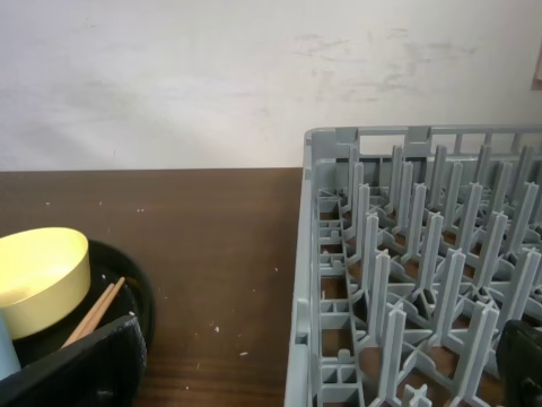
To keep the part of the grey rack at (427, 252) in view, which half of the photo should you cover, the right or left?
Left
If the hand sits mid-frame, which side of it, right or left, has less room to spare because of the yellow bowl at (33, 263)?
Left
